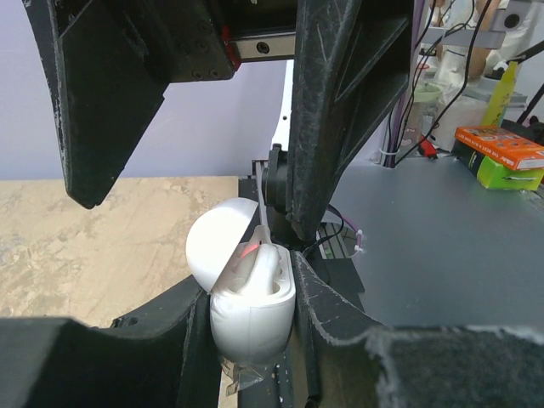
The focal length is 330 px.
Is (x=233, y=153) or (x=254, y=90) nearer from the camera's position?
(x=254, y=90)

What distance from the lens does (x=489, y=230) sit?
54.1 cm

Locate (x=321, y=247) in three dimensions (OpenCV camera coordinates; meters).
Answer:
(0.066, 0.061, 0.494)

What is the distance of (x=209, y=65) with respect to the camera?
154 millimetres

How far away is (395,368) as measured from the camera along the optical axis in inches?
1.22

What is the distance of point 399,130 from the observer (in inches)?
27.89

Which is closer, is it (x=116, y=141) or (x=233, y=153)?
(x=116, y=141)

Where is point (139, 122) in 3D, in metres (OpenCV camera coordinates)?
(-0.062, -0.038, 0.149)

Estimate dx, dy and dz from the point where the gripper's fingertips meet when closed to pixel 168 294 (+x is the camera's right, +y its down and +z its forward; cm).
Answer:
(-2.3, 0.0, -5.5)

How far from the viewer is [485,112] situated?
772 mm

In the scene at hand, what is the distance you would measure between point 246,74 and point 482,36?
1.491 feet

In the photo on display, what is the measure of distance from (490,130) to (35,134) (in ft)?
3.16

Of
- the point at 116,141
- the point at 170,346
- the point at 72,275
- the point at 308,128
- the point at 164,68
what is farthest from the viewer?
the point at 72,275

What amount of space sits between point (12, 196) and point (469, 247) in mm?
799

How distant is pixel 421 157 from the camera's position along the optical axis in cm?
79.0

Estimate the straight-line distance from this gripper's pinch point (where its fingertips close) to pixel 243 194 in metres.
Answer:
0.50

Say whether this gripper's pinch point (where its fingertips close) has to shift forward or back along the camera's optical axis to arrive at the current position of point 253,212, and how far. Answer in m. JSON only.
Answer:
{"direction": "back", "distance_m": 0.043}

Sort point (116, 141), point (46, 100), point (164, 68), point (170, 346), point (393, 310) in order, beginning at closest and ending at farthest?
1. point (170, 346)
2. point (116, 141)
3. point (164, 68)
4. point (393, 310)
5. point (46, 100)

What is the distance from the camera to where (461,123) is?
77.4 cm

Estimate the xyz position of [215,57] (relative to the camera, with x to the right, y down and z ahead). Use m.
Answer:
(-0.028, -0.068, 0.150)

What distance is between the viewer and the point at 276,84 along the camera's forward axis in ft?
2.16

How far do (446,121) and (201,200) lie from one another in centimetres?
59.2

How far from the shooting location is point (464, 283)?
1.437 ft

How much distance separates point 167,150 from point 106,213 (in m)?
0.20

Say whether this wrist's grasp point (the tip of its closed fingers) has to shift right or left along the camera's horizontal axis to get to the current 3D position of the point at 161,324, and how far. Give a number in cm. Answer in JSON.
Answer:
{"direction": "left", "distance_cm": 1.7}

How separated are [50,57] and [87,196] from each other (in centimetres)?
5.1
